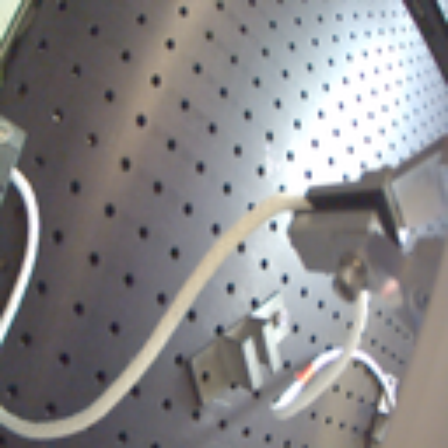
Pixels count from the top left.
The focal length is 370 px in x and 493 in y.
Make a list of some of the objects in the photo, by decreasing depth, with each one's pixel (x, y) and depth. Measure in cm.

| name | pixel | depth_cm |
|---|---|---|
| gray metal bracket | [236, 358] | 25.1 |
| gray metal bracket | [12, 138] | 15.8 |

